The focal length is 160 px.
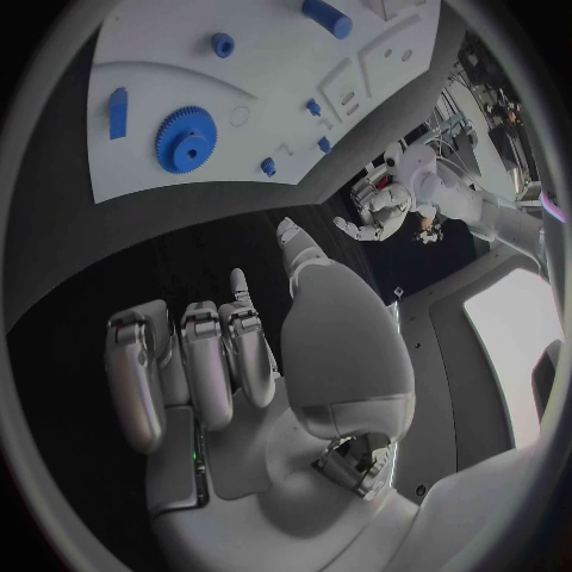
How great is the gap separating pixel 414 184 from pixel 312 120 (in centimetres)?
22.5

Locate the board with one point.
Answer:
[286, 84]

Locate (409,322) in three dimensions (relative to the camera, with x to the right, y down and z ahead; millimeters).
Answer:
(1949, 442, 1964)

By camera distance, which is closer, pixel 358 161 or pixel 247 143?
pixel 247 143

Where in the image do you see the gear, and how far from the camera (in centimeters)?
(185, 136), 9.7 centimeters

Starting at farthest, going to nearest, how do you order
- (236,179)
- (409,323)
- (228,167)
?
(409,323)
(236,179)
(228,167)

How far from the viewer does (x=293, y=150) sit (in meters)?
0.24

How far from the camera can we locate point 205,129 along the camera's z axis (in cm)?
10.8

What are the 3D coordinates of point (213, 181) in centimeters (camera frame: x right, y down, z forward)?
(-9.8, -12.1, 20.1)

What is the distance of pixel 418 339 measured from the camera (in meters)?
1.59

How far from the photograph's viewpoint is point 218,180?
19.9 cm

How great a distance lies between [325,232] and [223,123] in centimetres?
144.2

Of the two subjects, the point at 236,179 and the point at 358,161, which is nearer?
the point at 236,179

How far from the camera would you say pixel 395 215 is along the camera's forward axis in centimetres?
26.5

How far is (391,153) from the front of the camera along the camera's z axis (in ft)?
0.76

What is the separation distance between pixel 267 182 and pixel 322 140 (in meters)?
0.13

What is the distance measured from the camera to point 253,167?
22.1cm

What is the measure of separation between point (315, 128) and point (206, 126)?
18.6 cm

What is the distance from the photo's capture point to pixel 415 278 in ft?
7.54
